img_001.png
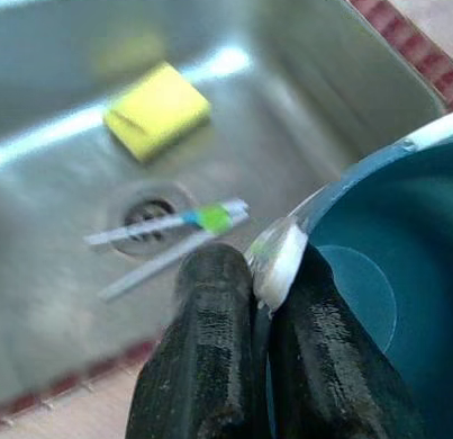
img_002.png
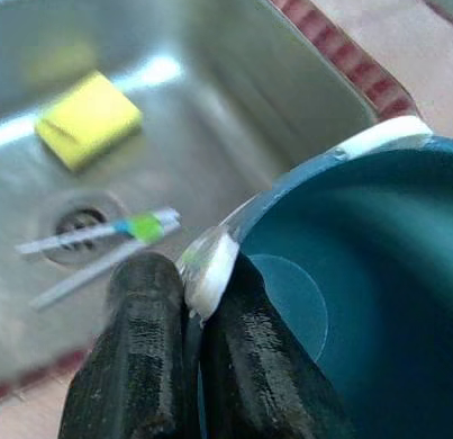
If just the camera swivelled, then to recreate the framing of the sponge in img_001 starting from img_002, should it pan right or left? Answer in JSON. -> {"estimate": "left"}
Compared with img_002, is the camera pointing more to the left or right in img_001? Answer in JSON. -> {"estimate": "left"}
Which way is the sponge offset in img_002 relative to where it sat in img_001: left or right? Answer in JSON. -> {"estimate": "left"}
